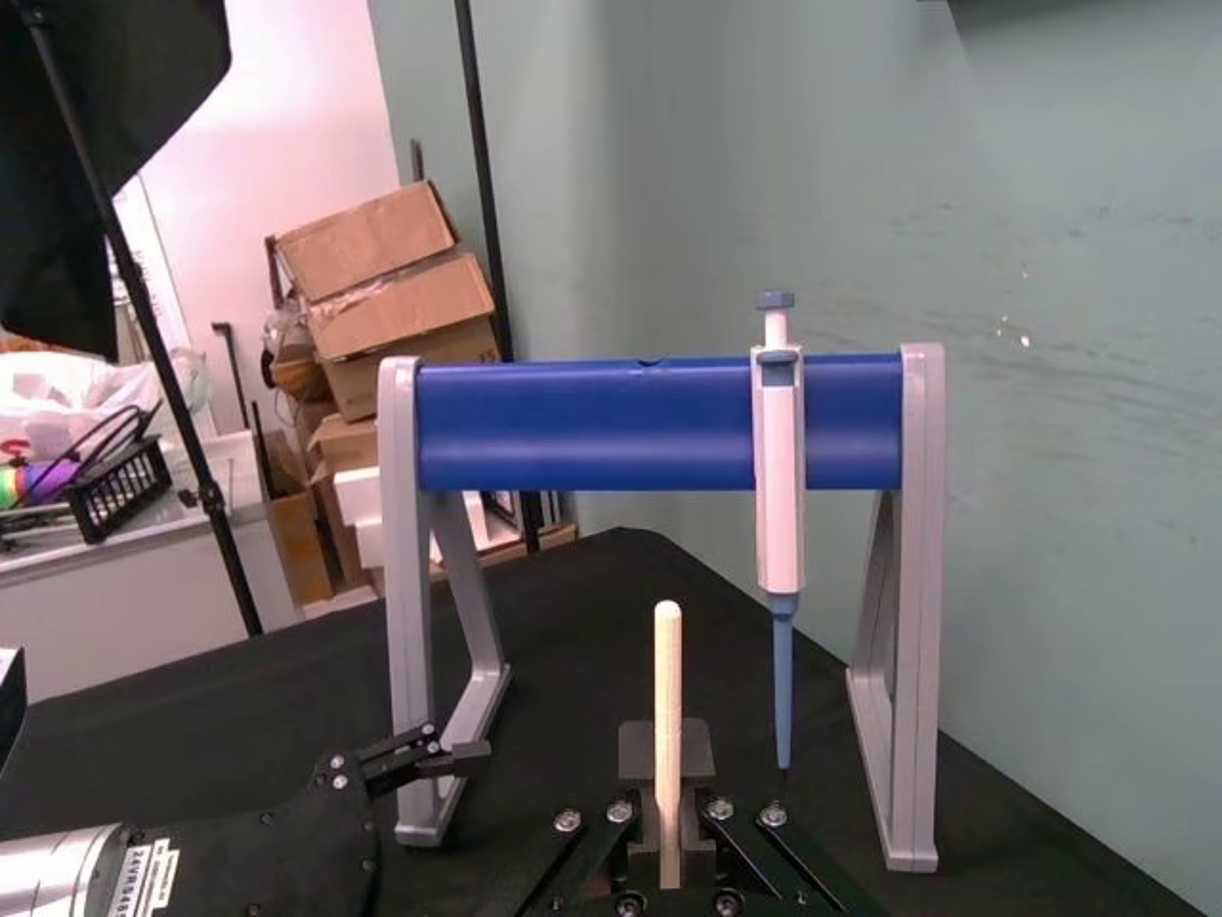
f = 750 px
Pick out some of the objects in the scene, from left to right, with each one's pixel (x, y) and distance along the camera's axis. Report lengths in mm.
1. white plastic bag: [48, 400]; 1182 mm
2. black plastic basket: [102, 499]; 1050 mm
3. black softbox: [134, 71]; 922 mm
4. brown cardboard box: [289, 501]; 2063 mm
5. brown cardboard box: [331, 255]; 1602 mm
6. brown cardboard box: [342, 446]; 1660 mm
7. brown cardboard box: [352, 381]; 1663 mm
8. brown cardboard box: [417, 300]; 1633 mm
9. white and blue pipette: [776, 365]; 356 mm

